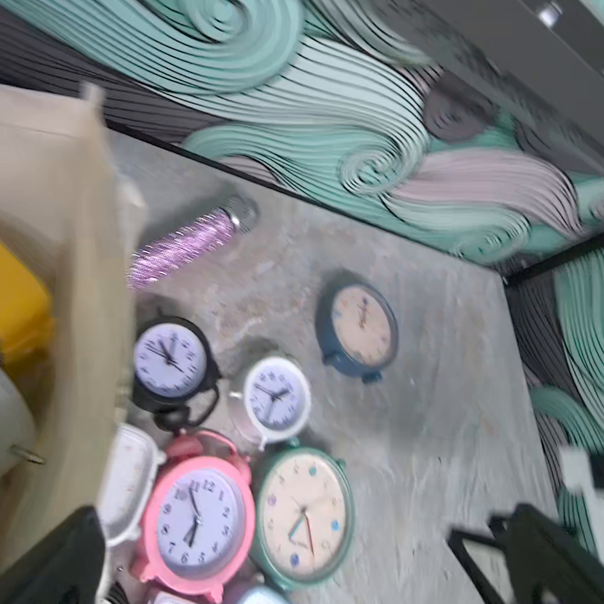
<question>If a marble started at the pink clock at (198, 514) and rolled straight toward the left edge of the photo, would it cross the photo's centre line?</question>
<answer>no</answer>
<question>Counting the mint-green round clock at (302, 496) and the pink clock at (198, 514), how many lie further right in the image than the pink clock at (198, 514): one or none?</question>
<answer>one</answer>
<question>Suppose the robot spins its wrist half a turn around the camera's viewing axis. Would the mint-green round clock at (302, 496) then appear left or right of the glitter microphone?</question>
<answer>left</answer>
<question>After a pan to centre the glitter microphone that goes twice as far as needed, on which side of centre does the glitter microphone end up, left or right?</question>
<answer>right</answer>
